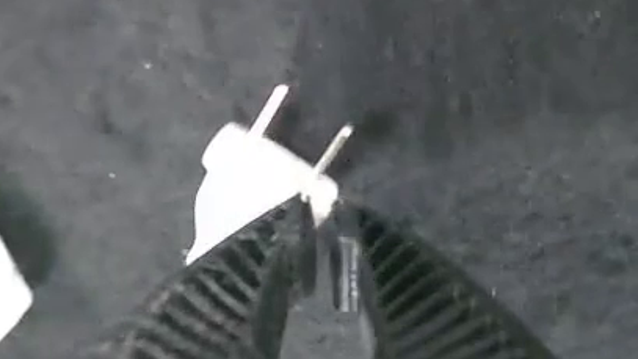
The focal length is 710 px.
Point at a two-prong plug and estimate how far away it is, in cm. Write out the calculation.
Position in the image: (246, 171)
Endpoints: (203, 167), (337, 197)
Apparent size = sqrt((337 - 203)**2 + (197 - 167)**2) = 137 px
Actual size ~ 2.6 cm
Distance from the camera = focal length * actual size / apparent size = 710 * 2.6 / 137 = 13.5 cm
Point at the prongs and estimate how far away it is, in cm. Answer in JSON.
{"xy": [271, 108], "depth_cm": 12.7}
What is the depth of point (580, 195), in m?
0.129
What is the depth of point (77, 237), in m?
0.145
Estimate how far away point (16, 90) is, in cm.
13.1
